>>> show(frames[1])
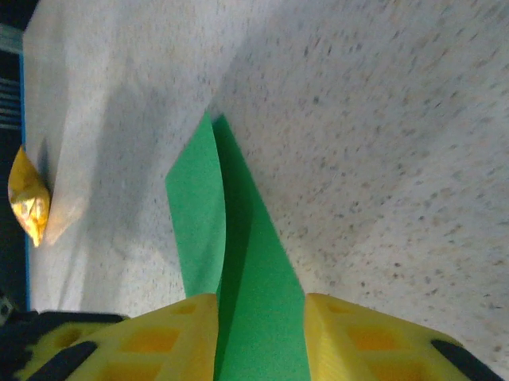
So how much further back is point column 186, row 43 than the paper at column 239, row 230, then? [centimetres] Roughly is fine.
5 cm
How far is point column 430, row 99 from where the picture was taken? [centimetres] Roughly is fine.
14 cm
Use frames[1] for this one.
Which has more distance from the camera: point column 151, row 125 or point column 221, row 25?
point column 151, row 125
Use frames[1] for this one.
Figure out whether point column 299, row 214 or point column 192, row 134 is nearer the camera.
point column 299, row 214
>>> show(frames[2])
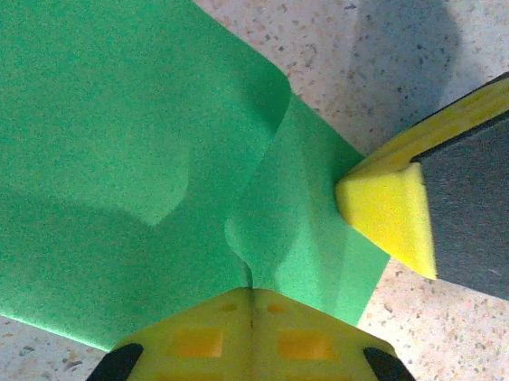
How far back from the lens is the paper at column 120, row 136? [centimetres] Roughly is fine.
9 cm
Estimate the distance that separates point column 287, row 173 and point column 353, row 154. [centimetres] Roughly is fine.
3 cm
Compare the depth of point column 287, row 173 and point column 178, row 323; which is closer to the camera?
point column 178, row 323
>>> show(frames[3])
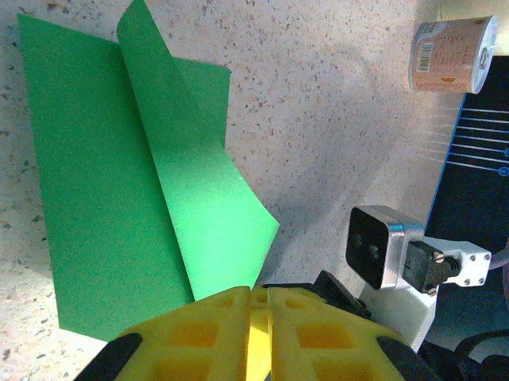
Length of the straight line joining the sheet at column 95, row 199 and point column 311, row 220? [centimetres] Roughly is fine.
18 cm
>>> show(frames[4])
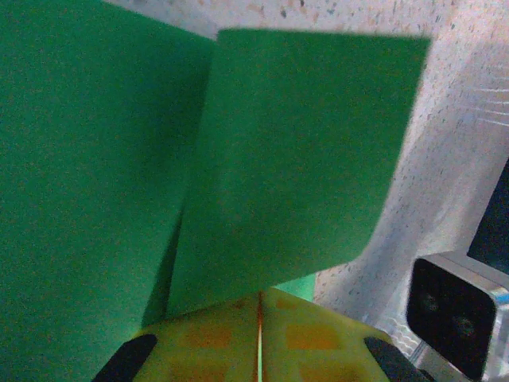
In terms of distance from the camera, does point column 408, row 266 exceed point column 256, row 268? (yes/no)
yes
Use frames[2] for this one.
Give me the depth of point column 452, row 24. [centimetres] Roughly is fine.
15 cm
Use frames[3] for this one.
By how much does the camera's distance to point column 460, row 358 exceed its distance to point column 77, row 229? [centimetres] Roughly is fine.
10 cm
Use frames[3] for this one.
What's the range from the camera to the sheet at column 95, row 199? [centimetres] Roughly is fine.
12 cm
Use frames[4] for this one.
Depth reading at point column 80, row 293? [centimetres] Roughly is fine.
5 cm
